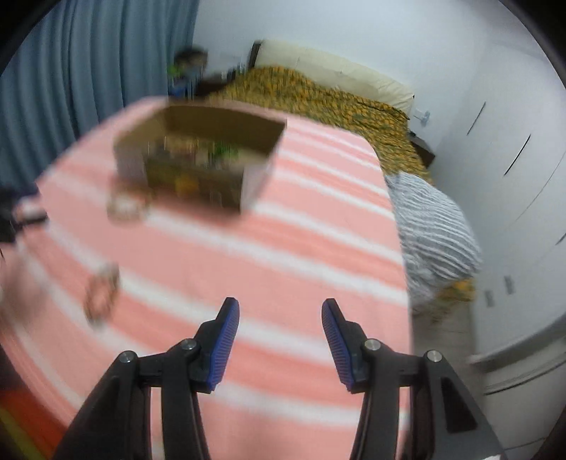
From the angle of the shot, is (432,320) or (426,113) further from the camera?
(426,113)

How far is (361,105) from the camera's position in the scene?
162.6 cm

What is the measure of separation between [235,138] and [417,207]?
2.401ft

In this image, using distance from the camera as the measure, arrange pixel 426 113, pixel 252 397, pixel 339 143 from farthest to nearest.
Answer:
pixel 426 113 → pixel 339 143 → pixel 252 397

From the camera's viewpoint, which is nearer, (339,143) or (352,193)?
(352,193)

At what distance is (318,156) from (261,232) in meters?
0.287

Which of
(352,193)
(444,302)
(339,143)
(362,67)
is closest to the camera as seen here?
(352,193)

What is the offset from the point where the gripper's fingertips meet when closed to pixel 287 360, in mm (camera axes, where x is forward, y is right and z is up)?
(101, 10, -99)

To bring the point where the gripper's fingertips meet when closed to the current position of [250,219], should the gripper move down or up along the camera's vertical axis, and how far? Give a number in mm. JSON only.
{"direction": "up", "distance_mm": 77}

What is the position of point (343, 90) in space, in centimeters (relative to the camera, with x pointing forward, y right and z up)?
(166.4, 63.6, 150.5)

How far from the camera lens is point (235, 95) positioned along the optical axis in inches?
57.39

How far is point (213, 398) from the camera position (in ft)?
0.615

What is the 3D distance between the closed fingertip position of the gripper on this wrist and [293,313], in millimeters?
147

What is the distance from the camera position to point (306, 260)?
1.036 feet

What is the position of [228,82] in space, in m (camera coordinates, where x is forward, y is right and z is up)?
(1.765, -0.523, 1.701)

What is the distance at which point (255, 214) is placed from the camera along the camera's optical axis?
34.9 centimetres

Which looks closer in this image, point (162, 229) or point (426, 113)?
point (162, 229)

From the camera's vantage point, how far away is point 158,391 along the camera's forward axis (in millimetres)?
176

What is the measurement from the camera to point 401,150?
1.426m

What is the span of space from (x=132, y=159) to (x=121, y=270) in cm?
19.2

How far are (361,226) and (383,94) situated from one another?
2.109 m

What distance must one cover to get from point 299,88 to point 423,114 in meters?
1.467

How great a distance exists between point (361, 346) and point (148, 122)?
1.705ft

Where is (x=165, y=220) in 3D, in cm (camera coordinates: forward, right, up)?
(30.9, -17.9, 3.8)

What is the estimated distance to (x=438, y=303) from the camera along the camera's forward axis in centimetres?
82.3

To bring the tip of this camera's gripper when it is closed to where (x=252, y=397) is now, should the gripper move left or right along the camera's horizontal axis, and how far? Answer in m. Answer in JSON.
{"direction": "left", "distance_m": 0.029}

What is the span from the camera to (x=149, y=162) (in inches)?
11.45
